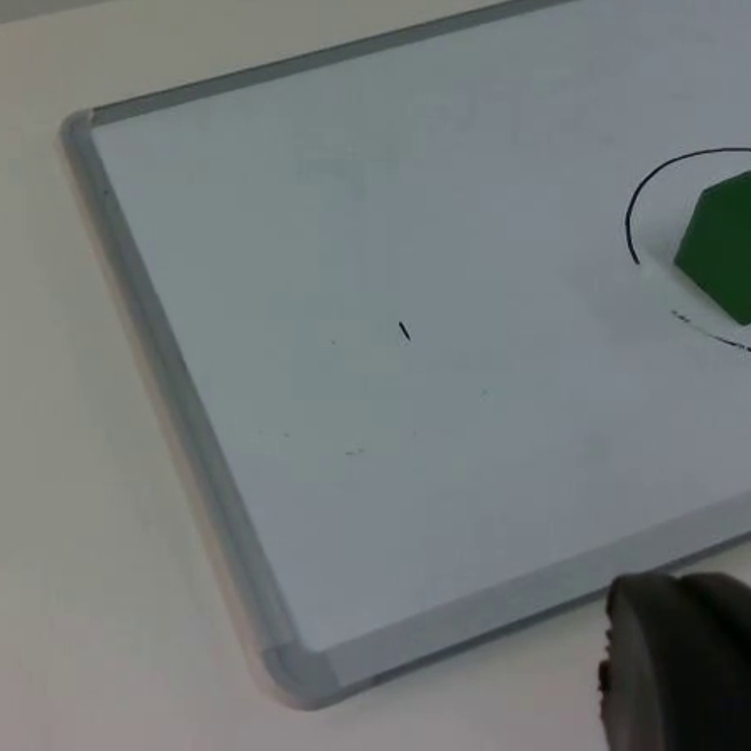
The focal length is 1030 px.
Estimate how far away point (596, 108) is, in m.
0.614
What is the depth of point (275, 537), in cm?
43.4
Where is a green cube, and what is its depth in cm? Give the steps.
Location: (745, 246)
Edge pixels: (738, 175), (738, 322)
Size in the image = 322 - 175 = 147 px
Actual size ≈ 6.9 cm
Depth = focal length · actual size / size in the image = 1030 · 6.9 / 147 = 48.3 cm
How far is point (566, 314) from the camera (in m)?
0.509
